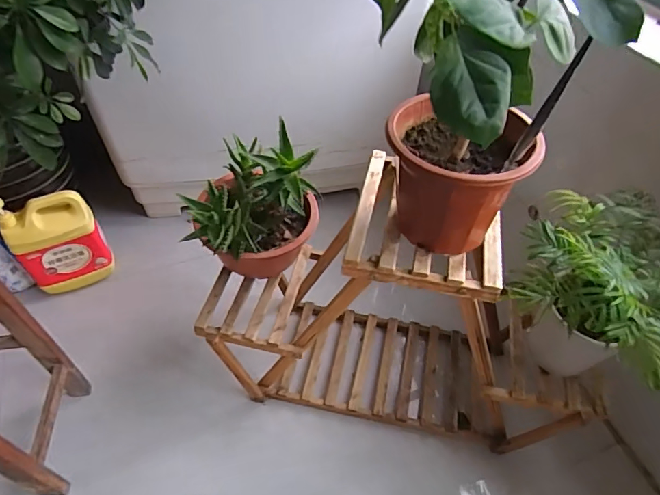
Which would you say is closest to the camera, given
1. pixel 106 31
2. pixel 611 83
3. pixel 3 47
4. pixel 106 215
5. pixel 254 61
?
pixel 3 47

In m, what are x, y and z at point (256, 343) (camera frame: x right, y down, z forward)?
(-0.137, 0.180, 0.831)

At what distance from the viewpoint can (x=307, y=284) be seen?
1018 mm

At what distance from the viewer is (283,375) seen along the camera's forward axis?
99.9 centimetres

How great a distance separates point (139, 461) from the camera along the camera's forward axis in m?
0.945

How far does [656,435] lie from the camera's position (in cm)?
95.8

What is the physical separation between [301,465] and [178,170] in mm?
789

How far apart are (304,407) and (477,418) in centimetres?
38.3

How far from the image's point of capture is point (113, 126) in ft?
3.586

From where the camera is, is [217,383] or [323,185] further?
[323,185]

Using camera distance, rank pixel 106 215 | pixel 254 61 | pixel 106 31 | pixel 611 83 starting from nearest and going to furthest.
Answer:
pixel 106 31 → pixel 611 83 → pixel 254 61 → pixel 106 215

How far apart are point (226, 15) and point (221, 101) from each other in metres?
0.209

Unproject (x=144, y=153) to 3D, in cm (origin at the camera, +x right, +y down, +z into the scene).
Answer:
(-47.8, -24.2, 114.5)

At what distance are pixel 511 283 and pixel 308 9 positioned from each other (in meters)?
0.751

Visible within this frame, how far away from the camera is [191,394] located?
3.349 feet

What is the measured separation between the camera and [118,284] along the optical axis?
3.963 feet

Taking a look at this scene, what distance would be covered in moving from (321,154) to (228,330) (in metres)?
0.596

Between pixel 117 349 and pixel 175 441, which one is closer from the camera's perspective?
pixel 175 441

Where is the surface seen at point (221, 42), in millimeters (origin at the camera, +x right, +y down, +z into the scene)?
(-250, -476, 1028)

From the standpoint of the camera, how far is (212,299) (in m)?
0.871

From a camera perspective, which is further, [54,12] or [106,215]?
[106,215]

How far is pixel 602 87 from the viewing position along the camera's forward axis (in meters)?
0.929

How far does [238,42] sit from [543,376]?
959 millimetres
